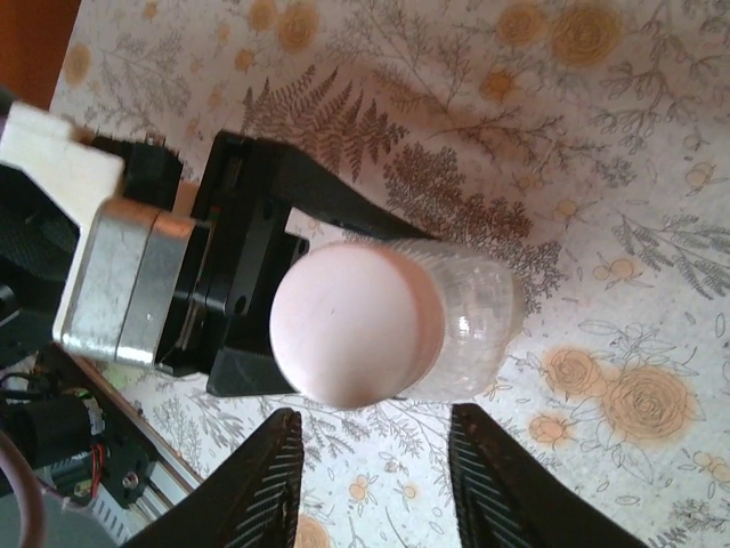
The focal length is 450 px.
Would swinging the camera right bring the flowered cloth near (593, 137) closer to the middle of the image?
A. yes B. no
A.

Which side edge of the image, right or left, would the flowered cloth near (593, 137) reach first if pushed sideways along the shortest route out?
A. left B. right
B.

